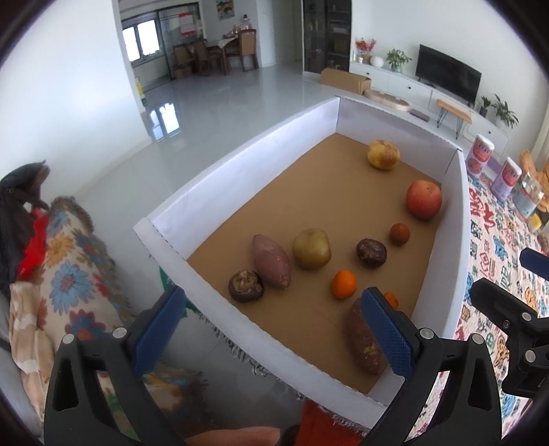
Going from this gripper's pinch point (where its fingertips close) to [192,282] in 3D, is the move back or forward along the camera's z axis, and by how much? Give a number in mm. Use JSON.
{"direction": "forward", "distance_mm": 23}

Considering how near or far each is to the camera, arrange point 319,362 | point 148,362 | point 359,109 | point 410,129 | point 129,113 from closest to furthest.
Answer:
point 148,362 < point 319,362 < point 410,129 < point 359,109 < point 129,113

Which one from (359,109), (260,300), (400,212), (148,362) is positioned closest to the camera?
(148,362)

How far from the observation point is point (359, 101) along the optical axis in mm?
380

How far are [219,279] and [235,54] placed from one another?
4311mm

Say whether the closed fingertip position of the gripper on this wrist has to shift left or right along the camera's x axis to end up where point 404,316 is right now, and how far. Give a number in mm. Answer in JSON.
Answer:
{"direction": "right", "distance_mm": 57}

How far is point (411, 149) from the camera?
36.0 cm

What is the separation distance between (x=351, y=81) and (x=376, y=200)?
263.4cm

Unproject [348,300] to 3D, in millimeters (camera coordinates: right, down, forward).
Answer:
(91, 88, 231)

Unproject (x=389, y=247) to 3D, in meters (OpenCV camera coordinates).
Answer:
(0.170, 0.028, 0.271)

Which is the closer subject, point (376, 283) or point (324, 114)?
point (376, 283)

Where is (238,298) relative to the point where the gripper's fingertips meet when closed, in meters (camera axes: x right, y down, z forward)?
(-0.037, 0.045, 0.095)

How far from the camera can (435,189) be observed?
0.261 meters

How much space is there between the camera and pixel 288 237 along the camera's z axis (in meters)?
0.290

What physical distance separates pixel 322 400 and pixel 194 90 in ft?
11.926

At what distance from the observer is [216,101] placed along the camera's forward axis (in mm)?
2200

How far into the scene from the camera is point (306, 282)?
249 mm

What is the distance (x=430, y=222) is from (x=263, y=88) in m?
2.839

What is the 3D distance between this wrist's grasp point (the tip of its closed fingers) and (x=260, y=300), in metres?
0.121

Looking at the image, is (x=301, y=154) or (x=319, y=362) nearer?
(x=319, y=362)

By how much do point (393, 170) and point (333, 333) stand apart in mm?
339

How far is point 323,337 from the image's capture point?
207 mm

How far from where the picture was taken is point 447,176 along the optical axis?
0.310m

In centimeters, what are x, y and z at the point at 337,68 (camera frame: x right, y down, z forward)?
(94.8, -230.1, 232.7)

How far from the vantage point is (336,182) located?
1.161 feet

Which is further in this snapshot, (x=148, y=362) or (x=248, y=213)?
(x=248, y=213)

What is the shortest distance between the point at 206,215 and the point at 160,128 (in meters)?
2.199
